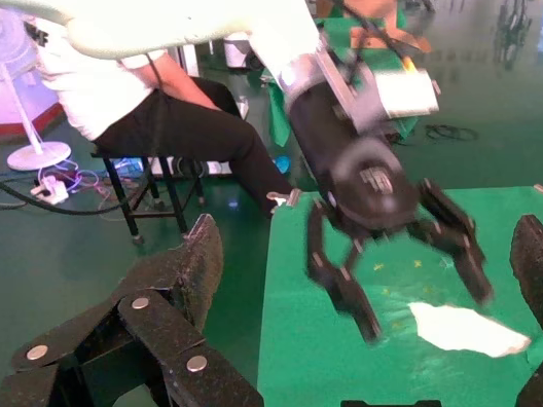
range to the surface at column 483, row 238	0.73 m
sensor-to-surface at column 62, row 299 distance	1.48 m
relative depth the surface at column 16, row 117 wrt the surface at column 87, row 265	0.80 m
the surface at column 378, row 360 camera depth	0.56 m
